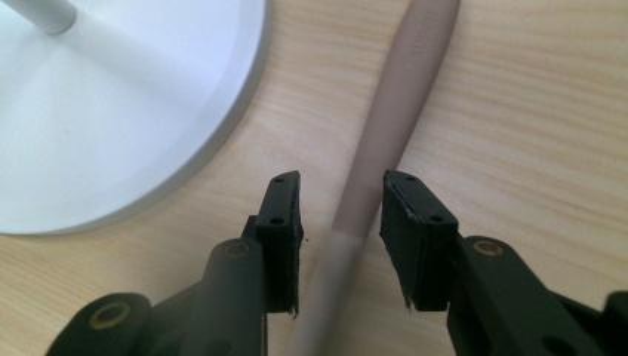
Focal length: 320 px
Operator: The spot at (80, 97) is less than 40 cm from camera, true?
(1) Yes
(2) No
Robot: 1
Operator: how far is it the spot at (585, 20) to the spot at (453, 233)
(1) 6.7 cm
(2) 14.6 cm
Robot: 2
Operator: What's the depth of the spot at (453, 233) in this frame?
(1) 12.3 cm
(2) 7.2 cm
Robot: 2
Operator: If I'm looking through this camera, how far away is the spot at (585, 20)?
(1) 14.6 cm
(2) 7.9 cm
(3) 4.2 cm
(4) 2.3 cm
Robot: 1
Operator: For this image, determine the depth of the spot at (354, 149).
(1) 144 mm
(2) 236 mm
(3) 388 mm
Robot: 1
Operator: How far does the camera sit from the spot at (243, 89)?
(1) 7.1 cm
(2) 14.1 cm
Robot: 2
